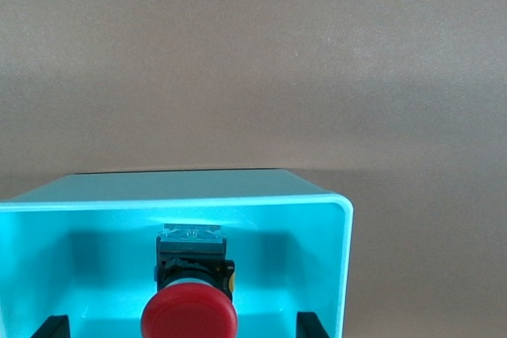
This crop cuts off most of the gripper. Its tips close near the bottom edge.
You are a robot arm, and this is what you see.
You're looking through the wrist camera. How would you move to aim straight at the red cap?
Right: 0.1 in, up: 0.4 in
